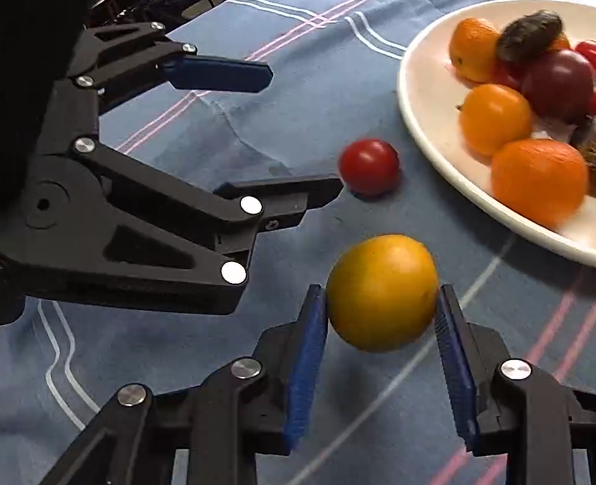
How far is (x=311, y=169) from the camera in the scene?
0.218 meters

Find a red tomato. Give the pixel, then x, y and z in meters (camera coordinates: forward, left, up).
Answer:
(369, 167), at (0.183, -0.034, 0.036)

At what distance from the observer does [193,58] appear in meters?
0.168

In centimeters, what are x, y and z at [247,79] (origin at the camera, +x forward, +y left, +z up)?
(19.2, 2.9, 8.4)

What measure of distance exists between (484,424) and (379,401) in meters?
0.082

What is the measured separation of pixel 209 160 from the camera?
246mm

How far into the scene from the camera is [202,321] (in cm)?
18.0

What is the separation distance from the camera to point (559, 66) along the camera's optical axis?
14.3 cm

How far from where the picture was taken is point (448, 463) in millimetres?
119

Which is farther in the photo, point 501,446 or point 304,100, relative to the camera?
point 304,100

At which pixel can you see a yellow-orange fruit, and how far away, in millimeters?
(383,292), 112 millimeters

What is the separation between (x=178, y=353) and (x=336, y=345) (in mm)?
75

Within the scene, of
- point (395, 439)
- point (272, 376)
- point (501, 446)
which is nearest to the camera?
point (501, 446)

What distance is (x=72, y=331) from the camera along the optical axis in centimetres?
19.4

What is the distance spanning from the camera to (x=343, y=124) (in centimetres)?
23.4

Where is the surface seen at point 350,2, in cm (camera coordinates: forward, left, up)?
(34.8, -4.5, 25.0)

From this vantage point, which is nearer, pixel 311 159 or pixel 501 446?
pixel 501 446

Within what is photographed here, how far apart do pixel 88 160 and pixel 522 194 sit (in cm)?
15.9

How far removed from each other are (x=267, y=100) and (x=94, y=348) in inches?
7.77
